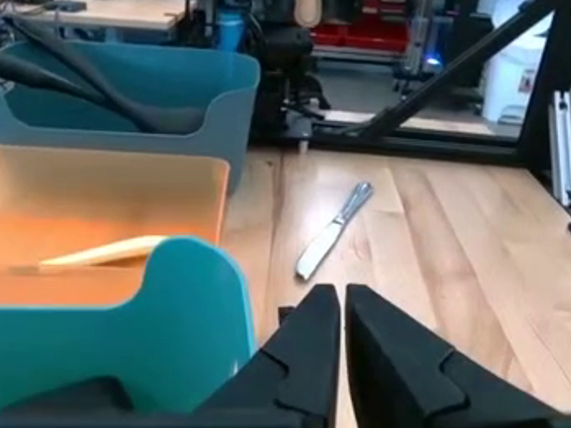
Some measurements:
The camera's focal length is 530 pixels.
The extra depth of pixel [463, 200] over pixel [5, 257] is 166 mm.
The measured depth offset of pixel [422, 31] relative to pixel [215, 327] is 3272 mm.
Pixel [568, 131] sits 638 mm from the camera.
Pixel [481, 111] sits 3557 mm from the camera.
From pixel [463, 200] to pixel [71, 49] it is 468 mm.
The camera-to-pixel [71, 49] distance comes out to 584 mm.
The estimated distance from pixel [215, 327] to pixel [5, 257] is 270 mm.
